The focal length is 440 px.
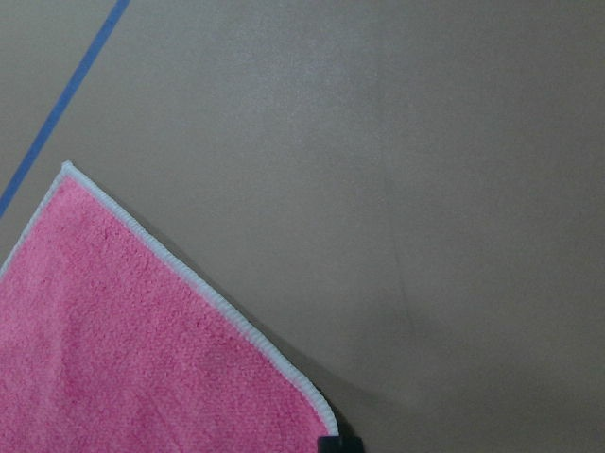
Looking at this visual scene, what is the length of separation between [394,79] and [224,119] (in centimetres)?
8.8

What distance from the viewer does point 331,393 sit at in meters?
0.182

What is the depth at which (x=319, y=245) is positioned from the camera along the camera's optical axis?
0.195 metres

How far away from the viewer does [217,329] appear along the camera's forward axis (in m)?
0.203

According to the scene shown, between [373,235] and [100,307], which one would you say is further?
[100,307]

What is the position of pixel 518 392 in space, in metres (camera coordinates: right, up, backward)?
(0.078, -0.061, -0.158)

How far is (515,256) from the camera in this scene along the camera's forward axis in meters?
0.165

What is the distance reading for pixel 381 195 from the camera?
18.9 cm

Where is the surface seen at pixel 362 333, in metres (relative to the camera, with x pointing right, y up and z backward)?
(0.025, -0.045, -0.182)

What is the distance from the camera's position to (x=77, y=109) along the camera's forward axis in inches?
10.61

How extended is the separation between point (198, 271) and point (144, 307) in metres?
0.035

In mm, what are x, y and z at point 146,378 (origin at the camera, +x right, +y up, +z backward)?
(-76, -75, -212)

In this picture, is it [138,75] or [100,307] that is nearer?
[100,307]

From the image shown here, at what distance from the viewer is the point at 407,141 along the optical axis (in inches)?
7.42

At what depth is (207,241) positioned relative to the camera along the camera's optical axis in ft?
0.713

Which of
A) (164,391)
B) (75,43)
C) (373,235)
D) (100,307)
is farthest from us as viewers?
(75,43)

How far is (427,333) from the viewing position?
172mm

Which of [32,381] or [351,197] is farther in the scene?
[32,381]

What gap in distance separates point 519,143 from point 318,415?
136 millimetres

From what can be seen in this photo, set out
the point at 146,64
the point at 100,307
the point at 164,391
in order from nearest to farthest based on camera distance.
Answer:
the point at 164,391
the point at 100,307
the point at 146,64

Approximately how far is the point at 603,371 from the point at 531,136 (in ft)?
0.292

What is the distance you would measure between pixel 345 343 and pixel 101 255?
14.3 cm

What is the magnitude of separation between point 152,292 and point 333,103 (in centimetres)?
12.9
